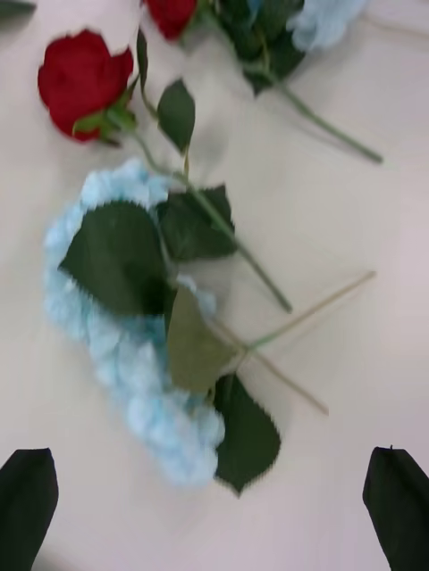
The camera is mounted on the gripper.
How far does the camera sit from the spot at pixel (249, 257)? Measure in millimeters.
Approximately 338 mm.
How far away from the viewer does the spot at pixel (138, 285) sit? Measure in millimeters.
The depth is 245 mm.
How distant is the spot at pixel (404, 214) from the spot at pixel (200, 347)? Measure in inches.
They're about 11.2 in apart.
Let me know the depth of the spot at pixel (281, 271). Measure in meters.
That's 0.359 m.
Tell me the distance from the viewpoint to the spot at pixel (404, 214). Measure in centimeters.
Somewhere near 39.4 cm.
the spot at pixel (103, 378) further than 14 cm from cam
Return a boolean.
true
